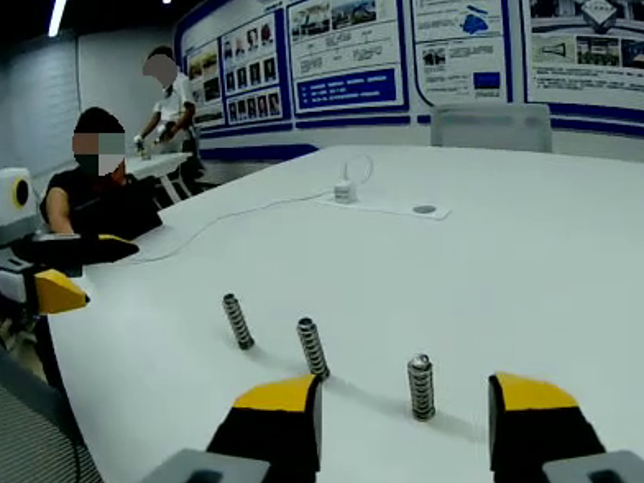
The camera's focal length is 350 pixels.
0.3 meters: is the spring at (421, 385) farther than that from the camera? nope
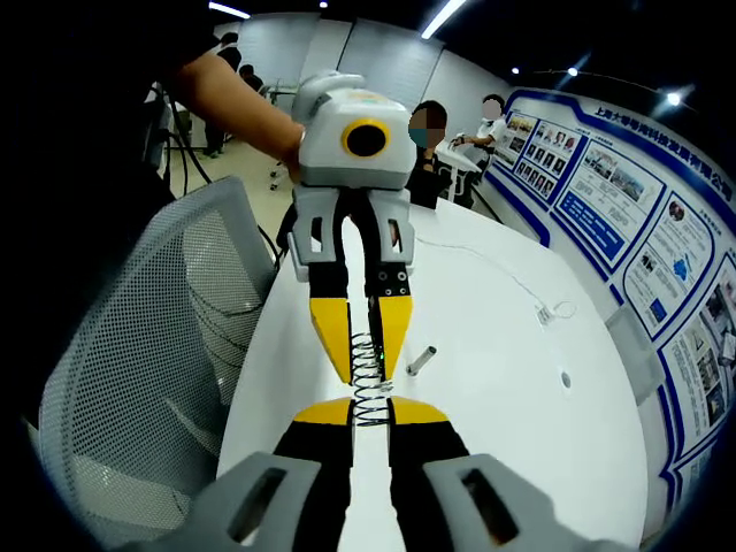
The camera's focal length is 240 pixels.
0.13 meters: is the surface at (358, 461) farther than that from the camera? yep
